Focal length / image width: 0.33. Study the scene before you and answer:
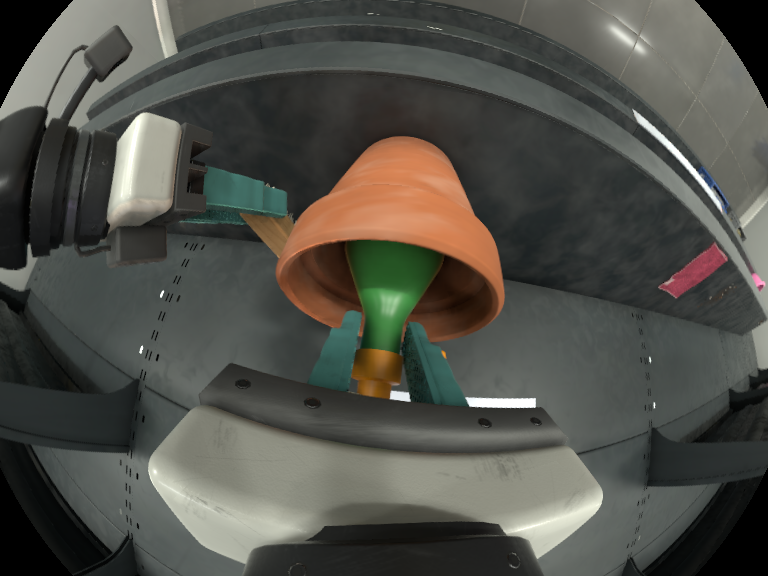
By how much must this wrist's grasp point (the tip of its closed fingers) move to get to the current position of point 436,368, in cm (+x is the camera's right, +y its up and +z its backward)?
(2.7, -0.7, 6.6)

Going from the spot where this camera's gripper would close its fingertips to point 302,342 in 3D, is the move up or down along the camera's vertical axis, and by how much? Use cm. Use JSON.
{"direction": "down", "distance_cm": 3.6}

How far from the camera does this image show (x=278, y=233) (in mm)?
227

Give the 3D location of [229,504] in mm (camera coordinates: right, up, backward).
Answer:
(-27, -37, -27)

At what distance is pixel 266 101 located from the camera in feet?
0.55

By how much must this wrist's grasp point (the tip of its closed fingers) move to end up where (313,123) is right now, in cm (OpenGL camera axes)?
(-6.2, 18.0, -0.8)

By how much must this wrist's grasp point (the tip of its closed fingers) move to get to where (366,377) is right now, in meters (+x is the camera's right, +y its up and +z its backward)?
(-0.009, -0.022, 0.036)

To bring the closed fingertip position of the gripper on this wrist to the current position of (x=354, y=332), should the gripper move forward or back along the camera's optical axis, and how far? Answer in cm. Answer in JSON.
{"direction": "back", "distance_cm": 4.1}

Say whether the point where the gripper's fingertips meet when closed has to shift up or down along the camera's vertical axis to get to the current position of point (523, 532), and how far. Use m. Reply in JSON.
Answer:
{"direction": "down", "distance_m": 0.018}

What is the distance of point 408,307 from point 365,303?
0.098ft

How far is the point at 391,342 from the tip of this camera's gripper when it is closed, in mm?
24

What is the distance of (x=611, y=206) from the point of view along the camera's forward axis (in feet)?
0.66

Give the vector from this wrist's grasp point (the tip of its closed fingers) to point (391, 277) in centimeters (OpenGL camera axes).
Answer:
(0.7, 3.9, 0.9)

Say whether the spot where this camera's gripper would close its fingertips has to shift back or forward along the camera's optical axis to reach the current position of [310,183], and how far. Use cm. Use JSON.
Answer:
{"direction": "forward", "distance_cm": 7.4}

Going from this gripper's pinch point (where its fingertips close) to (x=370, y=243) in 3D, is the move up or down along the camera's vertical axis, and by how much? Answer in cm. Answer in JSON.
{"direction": "up", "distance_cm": 6.4}

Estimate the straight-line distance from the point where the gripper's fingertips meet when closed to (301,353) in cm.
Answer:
15.9

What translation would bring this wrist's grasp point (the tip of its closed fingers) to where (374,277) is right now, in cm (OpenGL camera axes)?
(-0.5, 3.9, 0.8)

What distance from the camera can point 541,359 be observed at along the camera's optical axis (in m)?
0.31

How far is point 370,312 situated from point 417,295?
36mm

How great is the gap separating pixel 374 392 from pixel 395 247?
0.10 metres
